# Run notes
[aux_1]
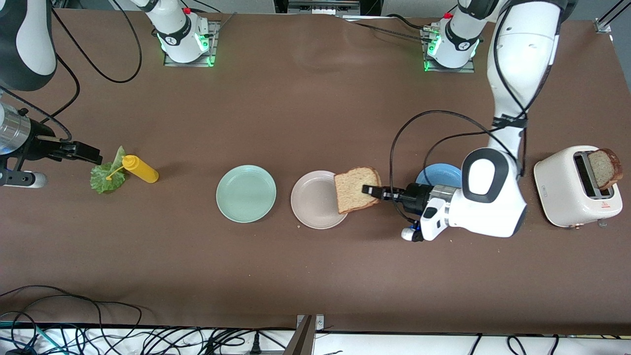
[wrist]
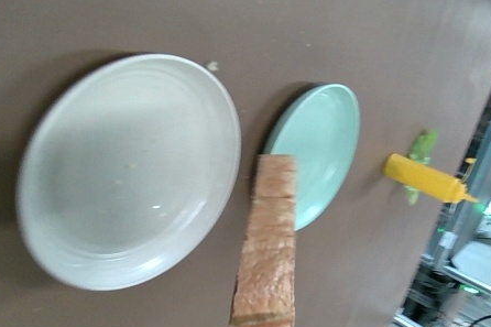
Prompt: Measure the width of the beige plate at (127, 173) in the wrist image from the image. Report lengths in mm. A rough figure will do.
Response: 194 millimeters

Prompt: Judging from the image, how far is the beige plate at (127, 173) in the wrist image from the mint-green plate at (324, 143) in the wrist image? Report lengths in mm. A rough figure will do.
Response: 304 millimeters

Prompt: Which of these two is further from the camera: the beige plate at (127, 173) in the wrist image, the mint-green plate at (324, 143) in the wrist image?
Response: the mint-green plate

